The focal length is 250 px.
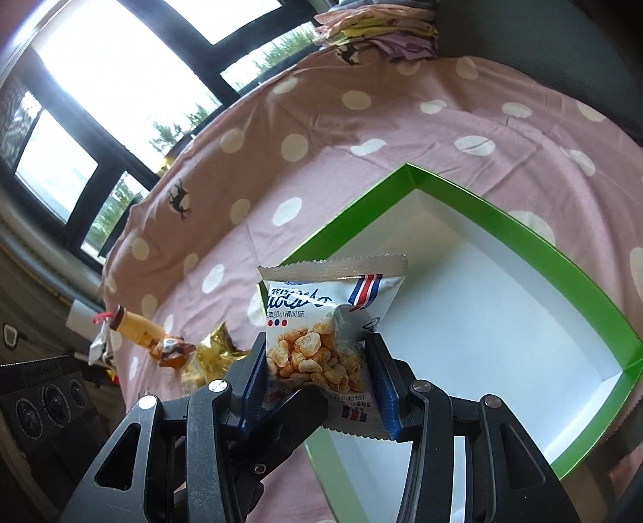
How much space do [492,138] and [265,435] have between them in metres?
0.442

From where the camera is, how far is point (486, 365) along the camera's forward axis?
0.152 meters

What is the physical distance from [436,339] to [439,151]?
0.290 metres

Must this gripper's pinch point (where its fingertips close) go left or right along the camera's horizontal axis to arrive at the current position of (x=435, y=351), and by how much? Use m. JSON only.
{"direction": "right", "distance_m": 0.096}

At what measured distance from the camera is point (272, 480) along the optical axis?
186mm

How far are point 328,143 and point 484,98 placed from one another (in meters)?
0.368

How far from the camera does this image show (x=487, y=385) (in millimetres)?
143

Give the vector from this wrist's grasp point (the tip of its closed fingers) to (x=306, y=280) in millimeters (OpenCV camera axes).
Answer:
(-7, -34, -26)

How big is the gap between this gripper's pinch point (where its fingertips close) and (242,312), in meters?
0.262

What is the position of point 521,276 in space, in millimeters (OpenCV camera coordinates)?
(168, 1, 155)

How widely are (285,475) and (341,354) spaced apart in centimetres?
19.4

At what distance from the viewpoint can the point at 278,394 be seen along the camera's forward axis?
0.089m

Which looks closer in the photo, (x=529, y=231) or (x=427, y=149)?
(x=529, y=231)

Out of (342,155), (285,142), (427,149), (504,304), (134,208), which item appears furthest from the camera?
(134,208)

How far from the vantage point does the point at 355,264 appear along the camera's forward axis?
98mm

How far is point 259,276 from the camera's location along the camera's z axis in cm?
38.6

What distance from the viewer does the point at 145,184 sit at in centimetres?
98.2

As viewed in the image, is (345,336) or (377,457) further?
(377,457)

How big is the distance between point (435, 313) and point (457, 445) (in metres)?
0.117

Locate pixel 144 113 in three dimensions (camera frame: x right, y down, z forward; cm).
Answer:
(-89.2, -82.8, 82.3)

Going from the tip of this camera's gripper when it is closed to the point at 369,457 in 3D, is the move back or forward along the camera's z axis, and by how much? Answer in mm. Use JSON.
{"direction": "forward", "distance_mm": 32}

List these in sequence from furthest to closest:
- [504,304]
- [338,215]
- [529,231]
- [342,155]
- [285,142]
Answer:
[285,142] > [342,155] > [338,215] > [504,304] > [529,231]

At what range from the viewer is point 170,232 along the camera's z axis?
0.572 m

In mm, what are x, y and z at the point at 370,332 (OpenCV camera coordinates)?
(22, 25, 104)

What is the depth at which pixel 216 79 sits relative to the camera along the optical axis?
827 millimetres

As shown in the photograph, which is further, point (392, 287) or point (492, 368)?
point (492, 368)

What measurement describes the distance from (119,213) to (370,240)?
144.5 centimetres
